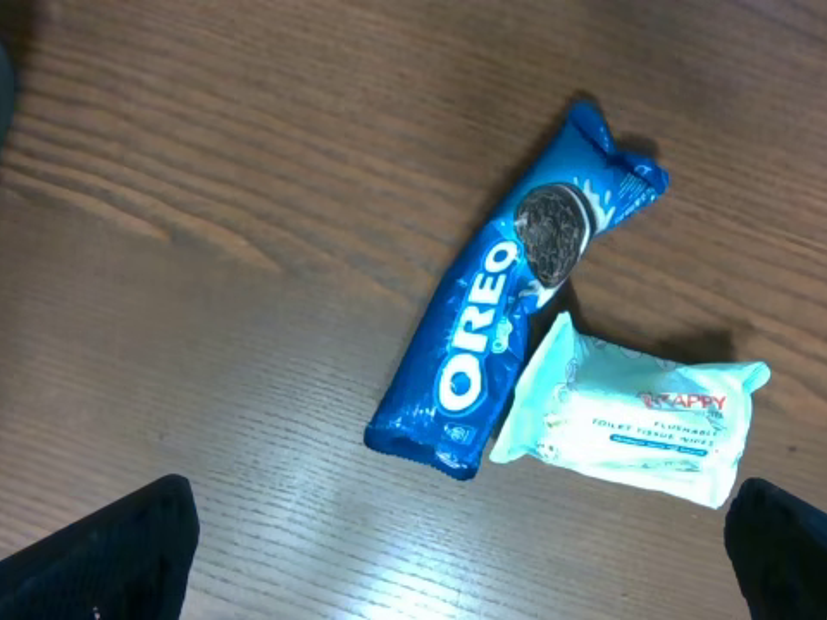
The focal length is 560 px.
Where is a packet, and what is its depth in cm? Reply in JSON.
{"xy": [624, 415], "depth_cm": 26.1}
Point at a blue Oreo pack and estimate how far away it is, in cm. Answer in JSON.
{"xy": [590, 183], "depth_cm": 26.2}
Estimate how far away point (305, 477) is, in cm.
29.8
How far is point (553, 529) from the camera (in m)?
0.30
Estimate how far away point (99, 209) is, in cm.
28.7
